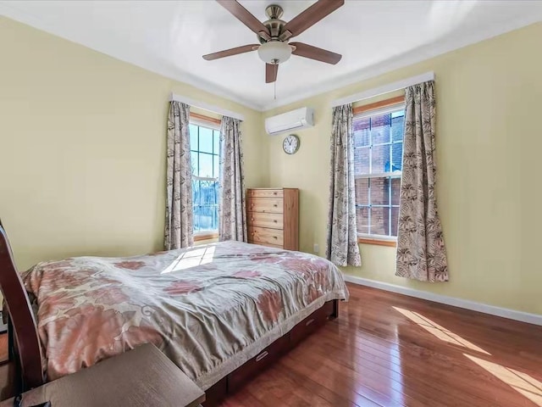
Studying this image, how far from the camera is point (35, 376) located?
802 millimetres

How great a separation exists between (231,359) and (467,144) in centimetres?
288

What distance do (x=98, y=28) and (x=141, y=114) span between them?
82 cm

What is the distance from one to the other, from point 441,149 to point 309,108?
1.75 m

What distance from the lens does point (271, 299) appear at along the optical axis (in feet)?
5.62

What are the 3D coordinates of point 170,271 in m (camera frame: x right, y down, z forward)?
(-0.77, 0.52, 2.00)

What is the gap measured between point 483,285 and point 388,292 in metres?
0.92

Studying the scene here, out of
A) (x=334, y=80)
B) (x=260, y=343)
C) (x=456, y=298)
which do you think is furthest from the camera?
(x=334, y=80)

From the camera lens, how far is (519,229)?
2.36 metres

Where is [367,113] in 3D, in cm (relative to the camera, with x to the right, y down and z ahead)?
(123, -114, 329)

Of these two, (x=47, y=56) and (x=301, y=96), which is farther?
(x=301, y=96)

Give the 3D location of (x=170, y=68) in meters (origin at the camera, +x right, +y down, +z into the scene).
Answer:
(-1.19, -1.60, 3.08)

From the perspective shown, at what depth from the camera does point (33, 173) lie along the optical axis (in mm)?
2248

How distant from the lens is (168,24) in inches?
90.9

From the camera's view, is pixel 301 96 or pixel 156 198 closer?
pixel 156 198

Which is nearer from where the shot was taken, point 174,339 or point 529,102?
point 174,339

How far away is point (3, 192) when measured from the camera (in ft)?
6.91

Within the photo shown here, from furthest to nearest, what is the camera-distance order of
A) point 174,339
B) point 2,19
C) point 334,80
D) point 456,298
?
point 334,80 > point 456,298 > point 2,19 > point 174,339

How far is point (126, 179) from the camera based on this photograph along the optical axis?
283cm

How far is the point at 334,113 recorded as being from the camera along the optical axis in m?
3.51

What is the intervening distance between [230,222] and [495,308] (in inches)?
122

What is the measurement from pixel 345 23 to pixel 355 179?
177 cm

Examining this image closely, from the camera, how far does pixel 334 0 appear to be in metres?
1.62
